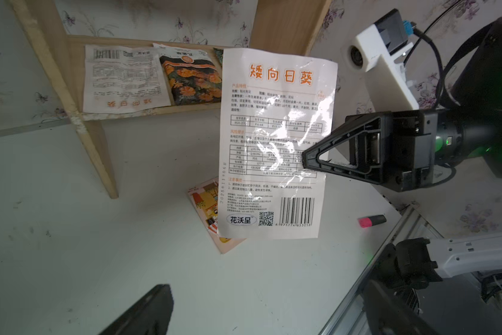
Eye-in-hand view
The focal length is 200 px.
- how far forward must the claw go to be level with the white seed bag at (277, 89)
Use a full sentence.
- The along-axis distance from the fingertips to the white seed bag at (277, 89) works out to 150 mm.
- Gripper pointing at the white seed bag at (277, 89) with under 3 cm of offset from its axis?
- no
